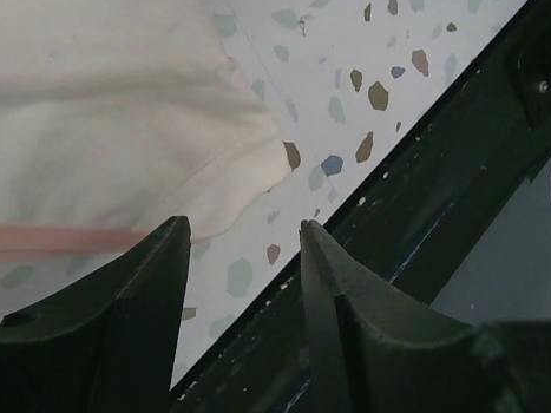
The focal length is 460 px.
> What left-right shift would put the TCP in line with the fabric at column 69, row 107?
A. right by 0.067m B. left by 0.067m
B
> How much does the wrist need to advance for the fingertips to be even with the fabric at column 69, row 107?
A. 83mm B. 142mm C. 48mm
C
